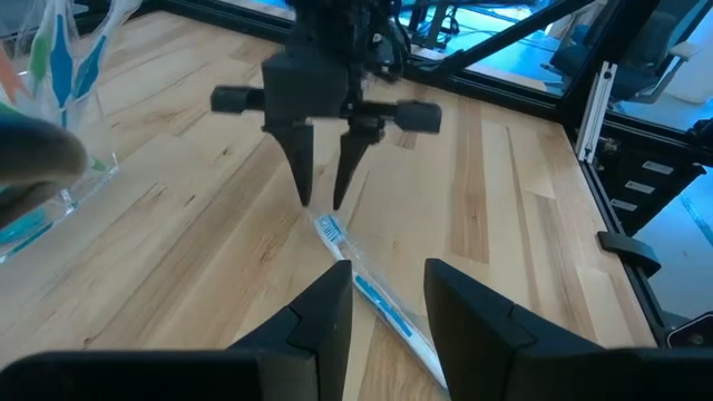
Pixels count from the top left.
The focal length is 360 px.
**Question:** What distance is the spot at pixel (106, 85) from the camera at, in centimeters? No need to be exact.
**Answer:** around 42 cm

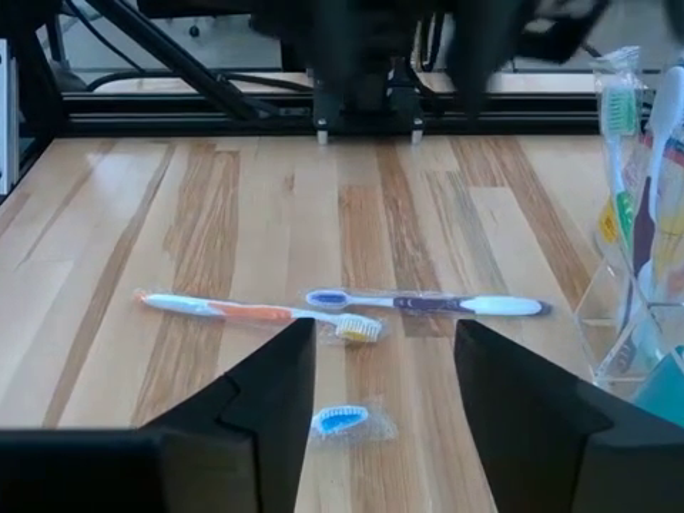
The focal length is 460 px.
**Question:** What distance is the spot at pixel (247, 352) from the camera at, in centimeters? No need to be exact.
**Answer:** around 32 cm

